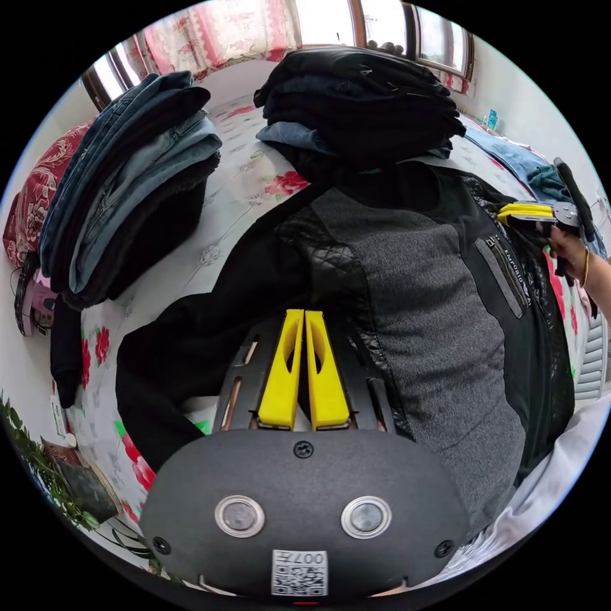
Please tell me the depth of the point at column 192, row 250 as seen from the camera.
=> around 10 inches
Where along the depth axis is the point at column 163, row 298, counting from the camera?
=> around 9 inches
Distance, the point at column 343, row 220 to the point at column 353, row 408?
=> around 9 inches
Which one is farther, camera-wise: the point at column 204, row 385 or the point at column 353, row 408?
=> the point at column 204, row 385
